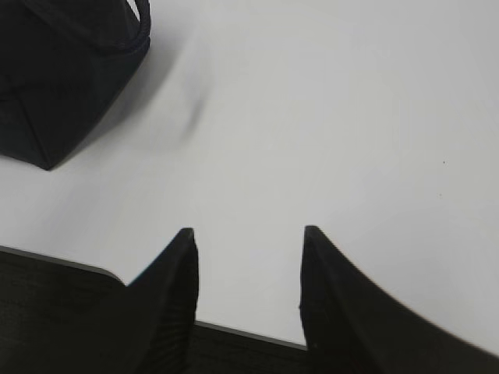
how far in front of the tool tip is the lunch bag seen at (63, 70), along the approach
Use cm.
~29.2cm
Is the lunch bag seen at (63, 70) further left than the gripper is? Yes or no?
yes
